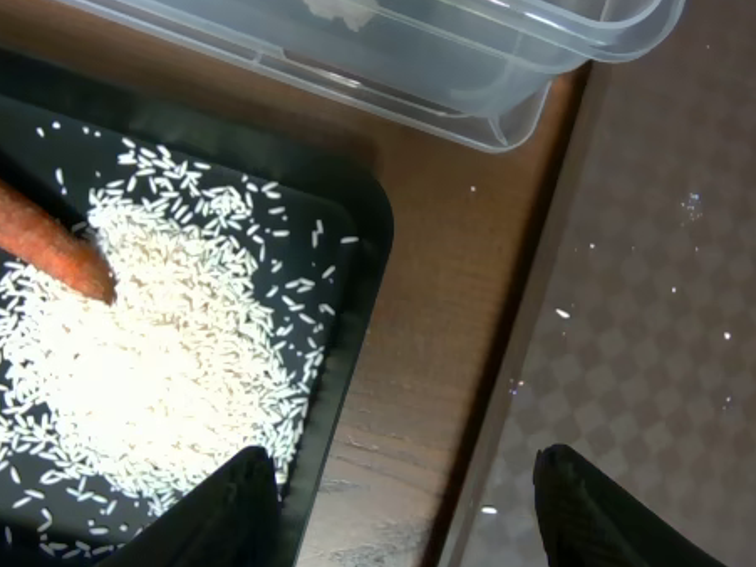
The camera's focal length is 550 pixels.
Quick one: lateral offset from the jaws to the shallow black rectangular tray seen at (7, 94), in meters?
0.153 meters to the left

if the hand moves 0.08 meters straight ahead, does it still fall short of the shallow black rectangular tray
Yes

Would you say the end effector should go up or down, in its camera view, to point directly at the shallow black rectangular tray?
Up

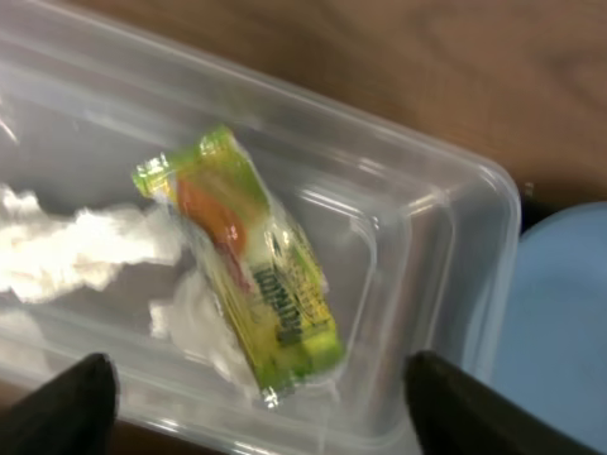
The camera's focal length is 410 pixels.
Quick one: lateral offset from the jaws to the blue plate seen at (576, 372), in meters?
0.208 meters to the right

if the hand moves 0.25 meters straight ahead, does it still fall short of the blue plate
No

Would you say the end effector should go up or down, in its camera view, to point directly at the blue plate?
Down

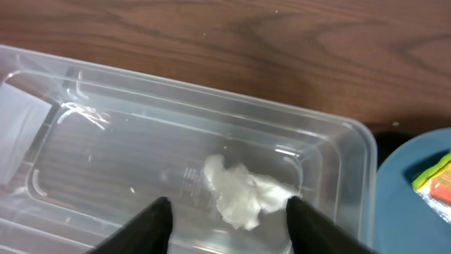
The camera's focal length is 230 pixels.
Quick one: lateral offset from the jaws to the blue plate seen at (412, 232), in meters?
0.183 meters to the right

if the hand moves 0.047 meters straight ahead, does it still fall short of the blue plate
Yes

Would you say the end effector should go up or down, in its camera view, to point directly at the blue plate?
Down

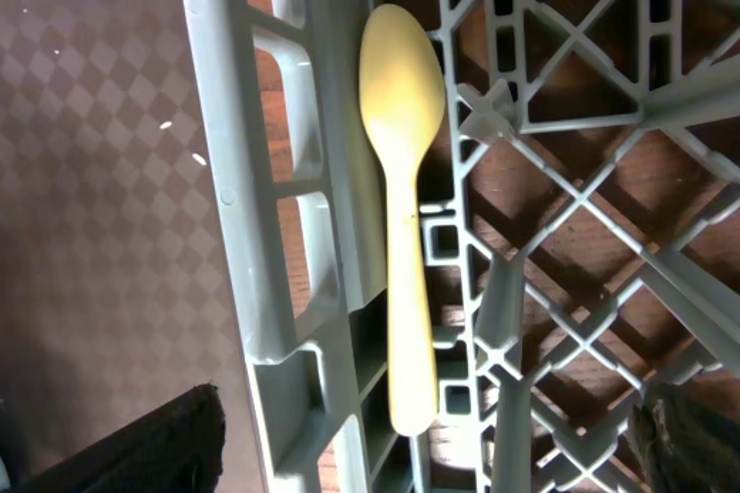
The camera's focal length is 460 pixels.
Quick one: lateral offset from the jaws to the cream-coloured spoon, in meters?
0.007 meters to the left

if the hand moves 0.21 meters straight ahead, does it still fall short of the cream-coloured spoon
No

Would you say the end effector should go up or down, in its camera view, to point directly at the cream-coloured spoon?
Up

